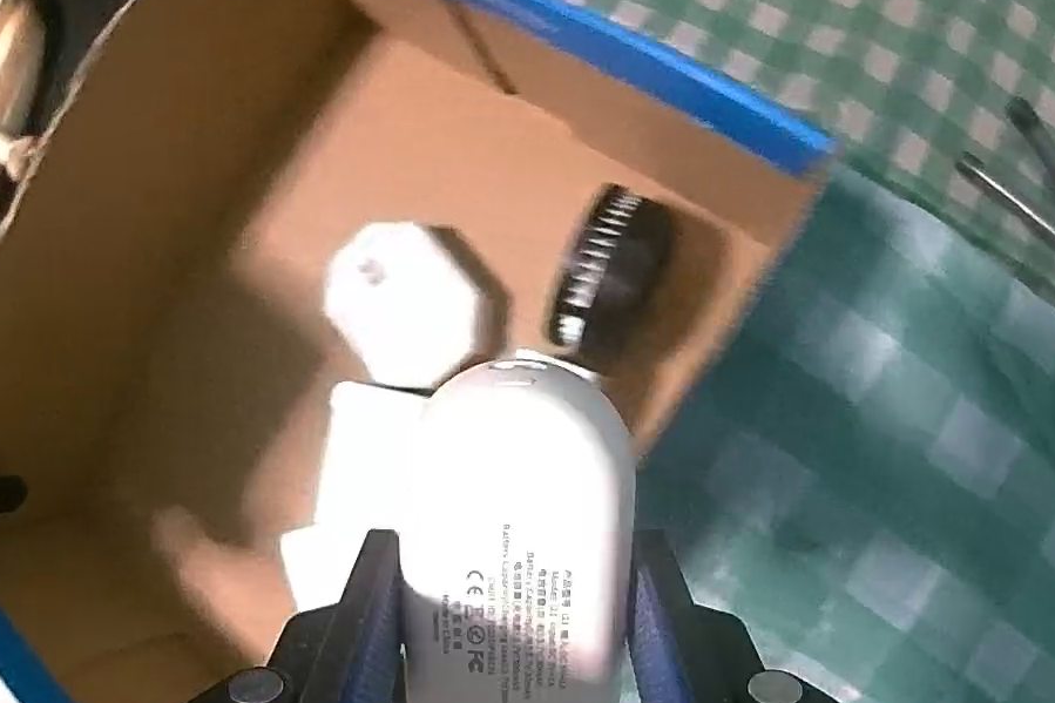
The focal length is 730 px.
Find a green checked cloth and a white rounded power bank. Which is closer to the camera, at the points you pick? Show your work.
Green checked cloth: pixel (945, 509), depth ≈ 24.3 cm
White rounded power bank: pixel (521, 466), depth ≈ 10.0 cm
Depths: 10.0 < 24.3
Closer to the camera: white rounded power bank
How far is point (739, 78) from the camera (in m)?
0.595
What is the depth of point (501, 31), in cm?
21.4
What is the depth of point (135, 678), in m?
0.266
